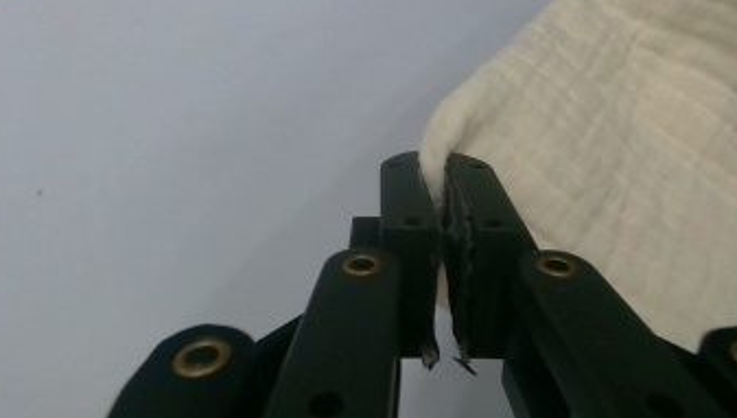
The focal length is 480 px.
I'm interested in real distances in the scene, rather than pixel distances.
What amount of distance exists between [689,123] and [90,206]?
0.788 ft

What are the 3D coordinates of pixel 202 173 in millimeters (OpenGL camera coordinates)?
(-72, 15, -211)

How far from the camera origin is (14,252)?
0.661 ft

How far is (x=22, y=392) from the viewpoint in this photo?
17.5 cm

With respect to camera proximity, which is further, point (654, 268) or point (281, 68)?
point (281, 68)

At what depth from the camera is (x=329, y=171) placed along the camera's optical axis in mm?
206

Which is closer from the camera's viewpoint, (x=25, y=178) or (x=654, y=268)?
(x=654, y=268)

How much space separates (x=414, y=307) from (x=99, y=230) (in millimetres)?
168

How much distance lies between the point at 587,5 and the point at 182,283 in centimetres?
18.5

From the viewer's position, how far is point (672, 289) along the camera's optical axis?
0.471 ft

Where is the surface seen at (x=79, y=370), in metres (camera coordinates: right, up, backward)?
(-0.103, -0.058, -0.177)

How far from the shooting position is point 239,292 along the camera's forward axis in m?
0.18

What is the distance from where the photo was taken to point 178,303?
18.6 centimetres

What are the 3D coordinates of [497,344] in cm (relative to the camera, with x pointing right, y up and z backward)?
(2.3, -2.4, -8.3)

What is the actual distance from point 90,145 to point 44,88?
0.05m

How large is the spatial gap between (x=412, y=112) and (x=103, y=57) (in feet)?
0.53

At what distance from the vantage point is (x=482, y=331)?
0.08m

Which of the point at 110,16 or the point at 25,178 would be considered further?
the point at 110,16

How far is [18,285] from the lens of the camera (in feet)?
0.64

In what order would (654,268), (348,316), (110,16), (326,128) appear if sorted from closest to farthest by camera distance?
(348,316) < (654,268) < (326,128) < (110,16)

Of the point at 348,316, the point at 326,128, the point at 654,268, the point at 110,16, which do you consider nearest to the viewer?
the point at 348,316

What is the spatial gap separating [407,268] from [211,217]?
0.449ft

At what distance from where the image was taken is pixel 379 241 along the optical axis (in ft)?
0.28
